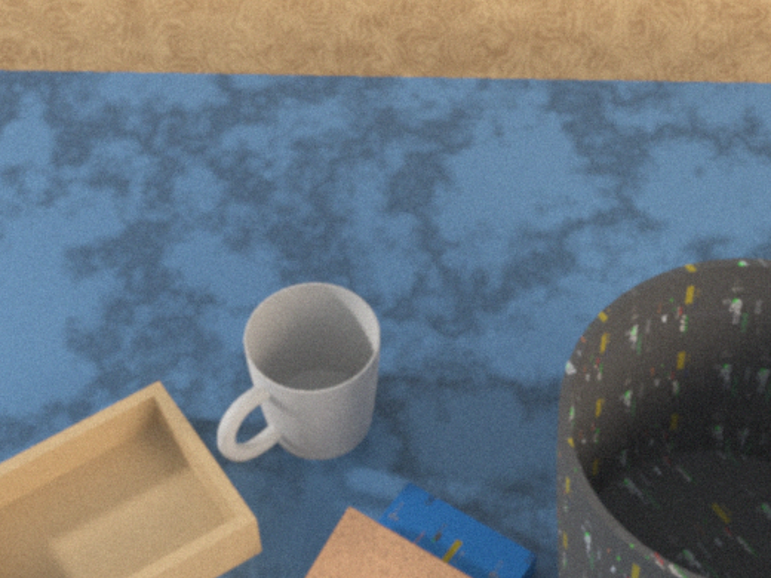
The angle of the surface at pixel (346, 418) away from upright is 5 degrees.
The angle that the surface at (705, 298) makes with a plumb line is 2 degrees.
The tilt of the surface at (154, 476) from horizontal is 0 degrees.
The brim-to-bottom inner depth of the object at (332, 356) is 0.076 m.
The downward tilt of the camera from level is 52 degrees.
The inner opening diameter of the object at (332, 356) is 0.075 m.
